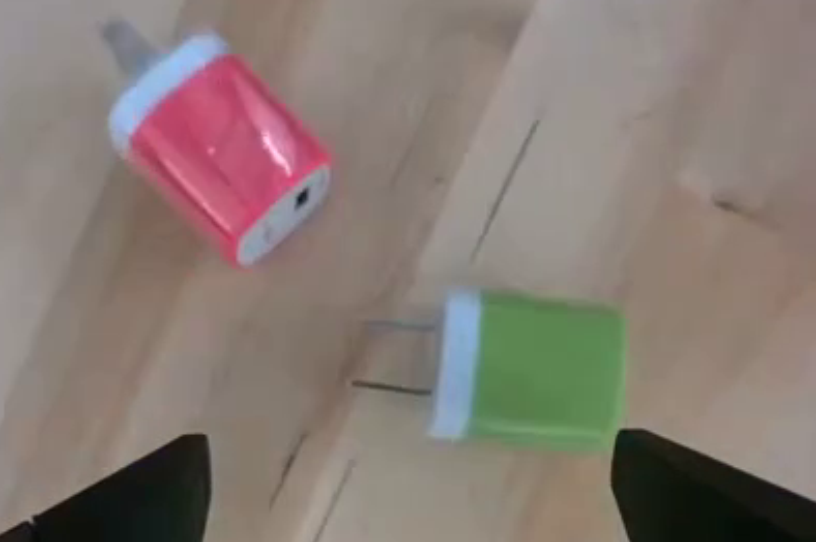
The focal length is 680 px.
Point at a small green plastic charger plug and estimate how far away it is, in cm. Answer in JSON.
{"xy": [527, 369], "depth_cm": 12.8}
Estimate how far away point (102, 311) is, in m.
0.155
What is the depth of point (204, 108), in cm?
12.6
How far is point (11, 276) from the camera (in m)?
0.156
